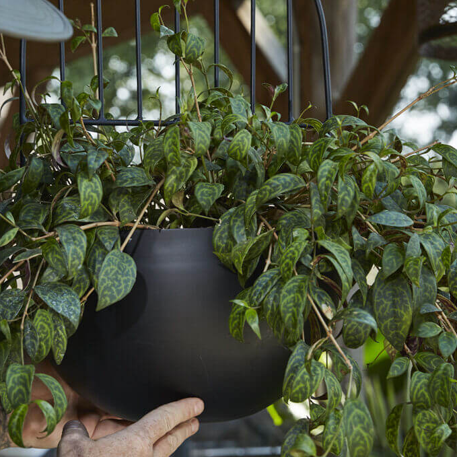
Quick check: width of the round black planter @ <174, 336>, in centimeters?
about 20.6 centimeters
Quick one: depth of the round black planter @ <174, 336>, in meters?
about 1.388 meters
